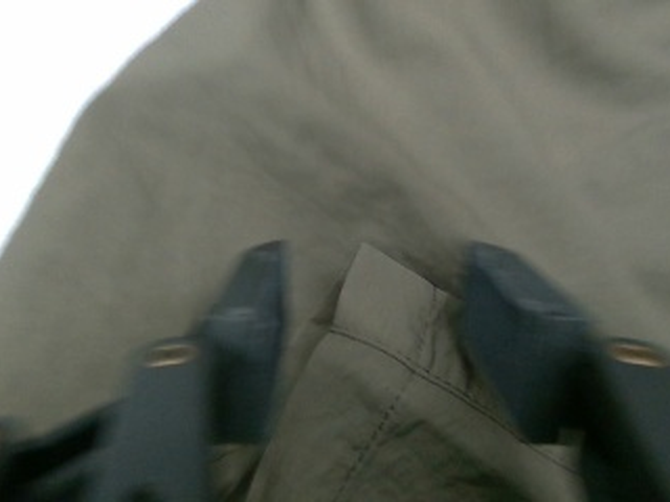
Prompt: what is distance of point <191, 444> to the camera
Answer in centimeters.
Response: 5.2

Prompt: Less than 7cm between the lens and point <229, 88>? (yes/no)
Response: No

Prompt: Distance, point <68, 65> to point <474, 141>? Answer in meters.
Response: 0.172

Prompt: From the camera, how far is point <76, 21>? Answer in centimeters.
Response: 20.2

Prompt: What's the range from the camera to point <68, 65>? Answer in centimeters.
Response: 19.4

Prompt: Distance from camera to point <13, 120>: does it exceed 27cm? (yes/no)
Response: No

